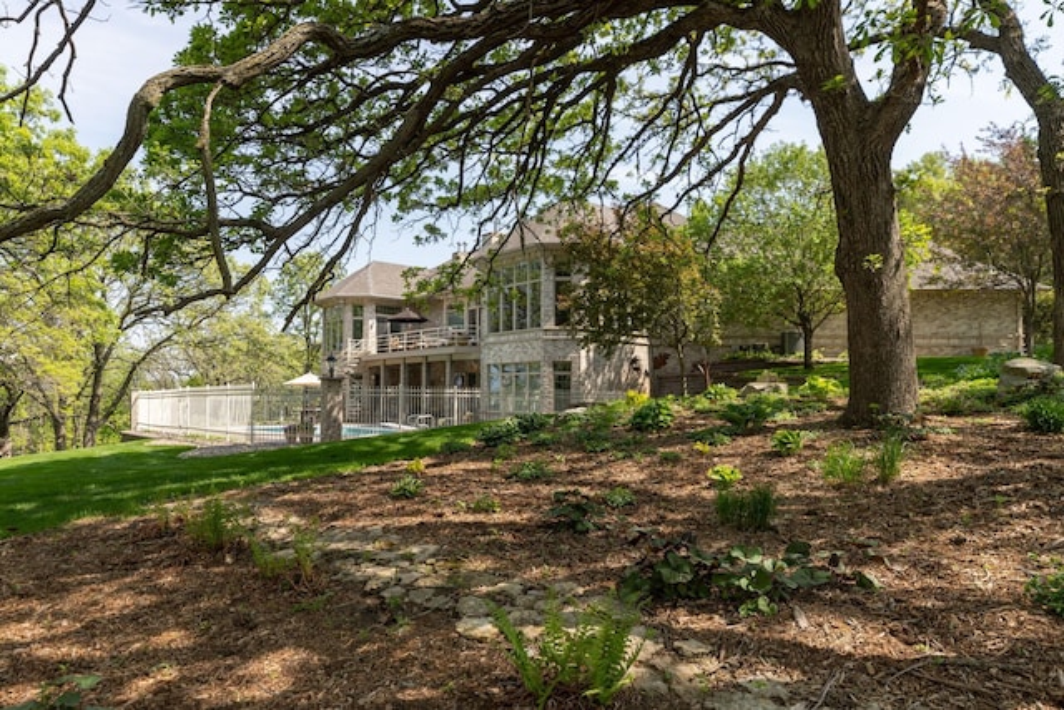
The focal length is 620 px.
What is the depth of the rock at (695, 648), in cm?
309.6
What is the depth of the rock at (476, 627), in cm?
343.2
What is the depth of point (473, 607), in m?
3.678
